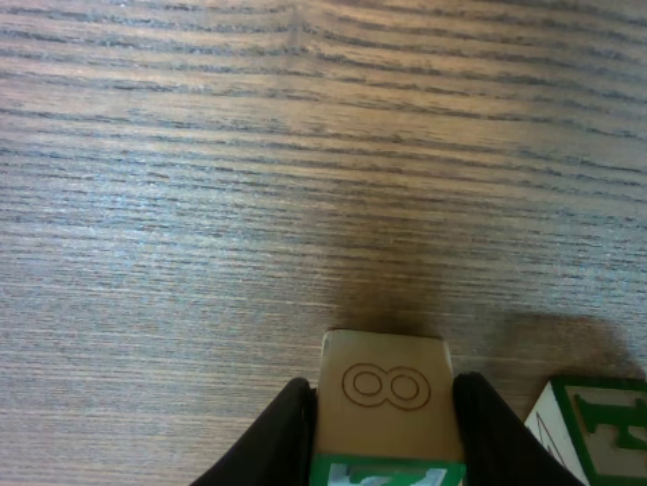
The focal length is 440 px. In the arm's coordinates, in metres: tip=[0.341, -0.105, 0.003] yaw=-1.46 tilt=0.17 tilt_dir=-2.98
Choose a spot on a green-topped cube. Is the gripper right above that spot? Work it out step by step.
Green-topped cube: pixel (386, 385)
Where the gripper would land: (382, 399)
Offset right in the picture ≈ 0.001 m
Offset up in the picture ≈ 0.007 m
Picture right, in the arm's axes = (cos(yaw), sin(yaw)) = (cos(-1.46), sin(-1.46)) = (0.111, -0.994)
Picture up, in the arm's axes = (-sin(yaw), cos(yaw)) = (0.994, 0.111)
Move = offset right × picture right + offset up × picture up = 0.001 × (0.111, -0.994) + 0.007 × (0.994, 0.111) = (0.007, 0.000) m
Target = tip + move = (0.341, -0.105) + (0.007, 0.000) = (0.348, -0.105) m
Distance to move = √(0.007² + 0.000²) = 0.007 m
Lined up (within 0.02 m)? 0.007 < 0.02, so yes
